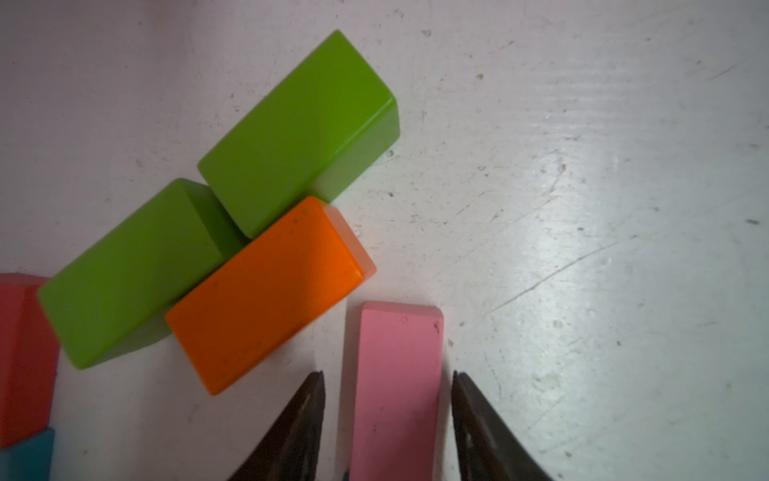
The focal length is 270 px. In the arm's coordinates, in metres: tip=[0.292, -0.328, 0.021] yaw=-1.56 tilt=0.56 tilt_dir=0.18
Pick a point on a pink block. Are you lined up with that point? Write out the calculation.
Pink block: pixel (398, 344)
Spot straight below the gripper: (386, 388)
Gap right in the image: about 0.005 m
Gap up in the image: about 0.015 m
Image right, in the arm's axes = (cos(yaw), sin(yaw)) = (cos(-1.56), sin(-1.56)) = (0.011, -1.000)
Image up, in the arm's axes = (-sin(yaw), cos(yaw)) = (1.000, 0.011)
Move = gap right * image right + gap up * image up = 0.005 * (0.011, -1.000) + 0.015 * (1.000, 0.011) = (0.015, -0.005) m
Target = tip + move = (0.292, -0.328) + (0.015, -0.005) = (0.307, -0.333) m
Length of the move = sqrt(0.015^2 + (-0.005)^2) = 0.016 m
Lined up (within 0.02 m)? 0.016 < 0.02, so yes
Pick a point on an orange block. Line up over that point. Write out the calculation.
Orange block: pixel (265, 290)
Spot straight below the gripper: (386, 388)
Gap right in the image: about -0.034 m
Gap up in the image: about 0.033 m
Image right, in the arm's axes = (cos(yaw), sin(yaw)) = (cos(-1.56), sin(-1.56)) = (0.011, -1.000)
Image up, in the arm's axes = (-sin(yaw), cos(yaw)) = (1.000, 0.011)
Move = gap right * image right + gap up * image up = -0.034 * (0.011, -1.000) + 0.033 * (1.000, 0.011) = (0.033, 0.034) m
Target = tip + move = (0.292, -0.328) + (0.033, 0.034) = (0.325, -0.294) m
Length of the move = sqrt(0.033^2 + 0.034^2) = 0.047 m
Lined up before the move (within 0.02 m)? 0.047 >= 0.02, so no
